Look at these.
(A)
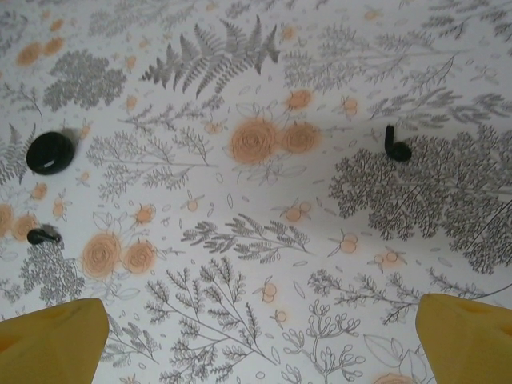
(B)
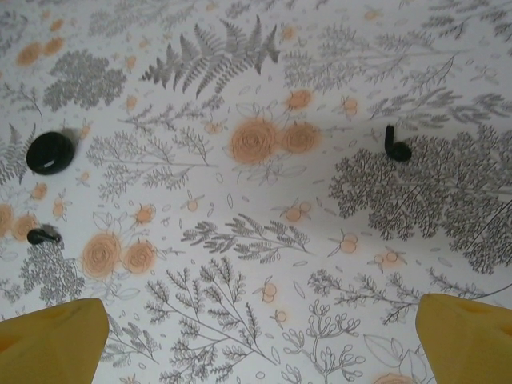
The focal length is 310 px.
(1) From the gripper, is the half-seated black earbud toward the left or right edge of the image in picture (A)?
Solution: Right
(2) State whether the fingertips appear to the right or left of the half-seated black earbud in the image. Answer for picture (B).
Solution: Left
